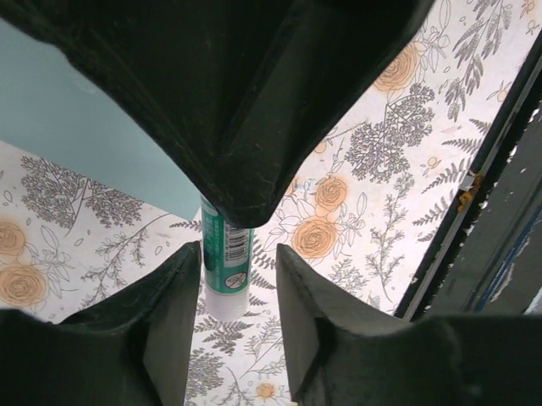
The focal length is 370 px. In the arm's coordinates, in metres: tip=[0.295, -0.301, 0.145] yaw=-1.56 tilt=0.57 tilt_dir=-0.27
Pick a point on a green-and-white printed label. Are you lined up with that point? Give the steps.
Green-and-white printed label: pixel (225, 240)
Where the gripper would land: (236, 252)
Offset right in the image ≈ -0.007 m
Offset up in the image ≈ 0.013 m
Image right, in the arm's axes = (cos(yaw), sin(yaw)) = (cos(-1.56), sin(-1.56)) = (0.011, -1.000)
Image up, in the arm's axes = (-sin(yaw), cos(yaw)) = (1.000, 0.011)
Move = offset right × image right + offset up × image up = -0.007 × (0.011, -1.000) + 0.013 × (1.000, 0.011) = (0.013, 0.007) m
Goal = tip + move = (0.295, -0.301) + (0.013, 0.007) = (0.308, -0.294) m
Distance to move = √(0.013² + 0.007²) = 0.015 m
Lined up (within 0.02 m)? 0.015 < 0.02, so yes
